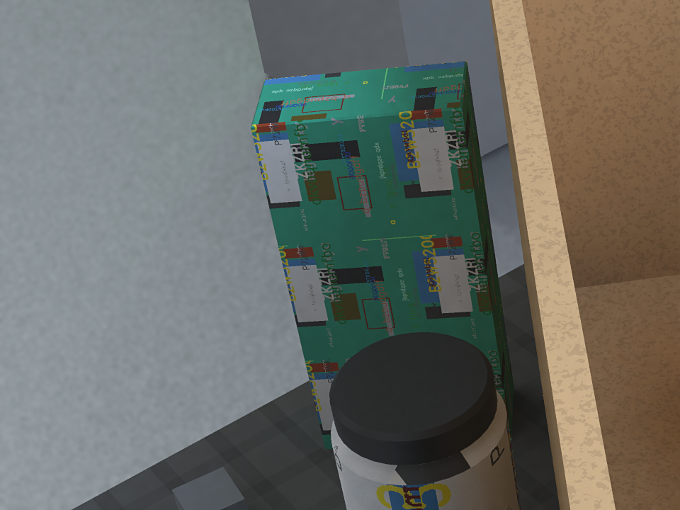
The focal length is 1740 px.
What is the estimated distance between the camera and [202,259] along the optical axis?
2392 millimetres

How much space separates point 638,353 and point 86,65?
223.1cm

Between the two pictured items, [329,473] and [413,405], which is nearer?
[413,405]

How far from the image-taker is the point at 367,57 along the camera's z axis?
7.990 ft

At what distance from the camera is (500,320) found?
751mm

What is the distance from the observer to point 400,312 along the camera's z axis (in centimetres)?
72.6

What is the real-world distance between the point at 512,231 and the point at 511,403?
5.111ft

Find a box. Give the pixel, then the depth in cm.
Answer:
(380, 214), 69.7 cm

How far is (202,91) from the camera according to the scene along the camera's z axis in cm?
277.7

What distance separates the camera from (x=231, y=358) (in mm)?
2203

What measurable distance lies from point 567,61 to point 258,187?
5.796ft

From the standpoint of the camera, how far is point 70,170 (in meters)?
2.647

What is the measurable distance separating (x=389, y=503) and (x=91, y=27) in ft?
8.251

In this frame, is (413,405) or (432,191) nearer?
(413,405)

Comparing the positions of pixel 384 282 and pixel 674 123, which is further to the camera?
pixel 674 123

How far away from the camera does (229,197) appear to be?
2508mm

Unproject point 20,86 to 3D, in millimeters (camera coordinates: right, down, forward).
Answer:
(-533, -282, 2898)

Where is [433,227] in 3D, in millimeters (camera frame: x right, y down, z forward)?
(37, -11, 698)
